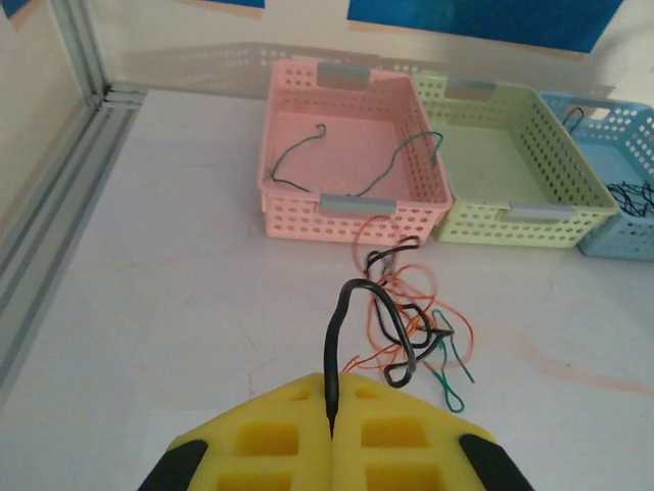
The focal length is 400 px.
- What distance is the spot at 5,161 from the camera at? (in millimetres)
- 468 millimetres.
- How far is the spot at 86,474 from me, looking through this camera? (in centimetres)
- 29.8 centimetres.
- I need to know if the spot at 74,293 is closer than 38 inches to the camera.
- Yep.
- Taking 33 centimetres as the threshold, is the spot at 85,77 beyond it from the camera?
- Yep.
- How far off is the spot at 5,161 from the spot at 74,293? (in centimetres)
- 21.0 centimetres.
